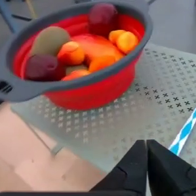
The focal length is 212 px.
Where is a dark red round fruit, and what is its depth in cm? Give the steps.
Location: (103, 16)
Opposite edges: (88, 19), (116, 19)
Size in pixels = 116 - 88 = 28 px
True size ≈ 4.2 cm
Distance from the camera = focal length * true size / size in pixels = 212 * 4.2 / 28 = 31.8 cm
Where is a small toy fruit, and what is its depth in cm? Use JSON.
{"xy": [77, 48], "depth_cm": 27.3}
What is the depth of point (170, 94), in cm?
28.9
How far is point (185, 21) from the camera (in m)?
2.447
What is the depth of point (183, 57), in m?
0.335
